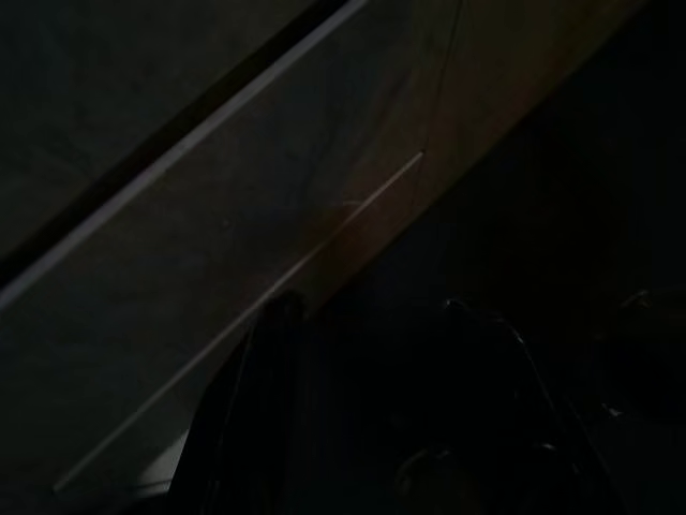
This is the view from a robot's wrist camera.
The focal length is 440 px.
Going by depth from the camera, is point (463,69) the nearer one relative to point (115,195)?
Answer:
No
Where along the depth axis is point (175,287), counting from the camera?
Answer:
28.7 centimeters
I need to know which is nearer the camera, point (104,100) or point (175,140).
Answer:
Point (104,100)
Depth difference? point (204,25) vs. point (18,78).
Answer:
3.3 centimeters
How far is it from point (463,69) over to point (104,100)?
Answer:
33.0 centimeters
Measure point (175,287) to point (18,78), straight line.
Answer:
17.7 centimeters
